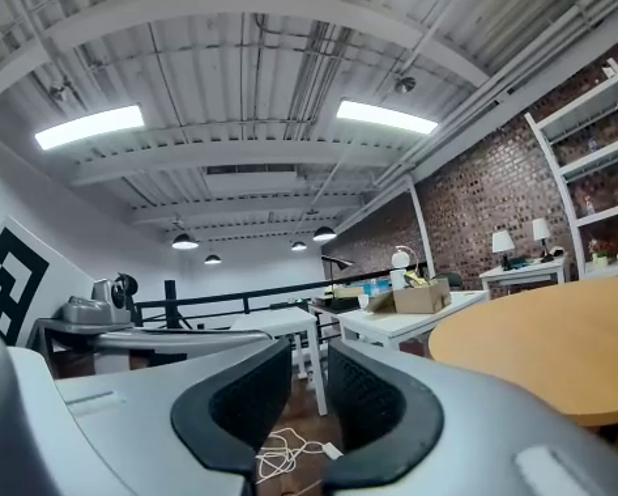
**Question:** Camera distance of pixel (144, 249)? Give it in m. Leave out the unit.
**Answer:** 3.63

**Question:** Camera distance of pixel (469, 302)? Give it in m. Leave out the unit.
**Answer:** 0.85

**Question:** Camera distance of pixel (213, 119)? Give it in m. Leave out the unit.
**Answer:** 1.86

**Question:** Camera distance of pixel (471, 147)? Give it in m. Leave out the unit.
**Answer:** 1.95

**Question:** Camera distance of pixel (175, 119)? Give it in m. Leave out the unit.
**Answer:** 1.69

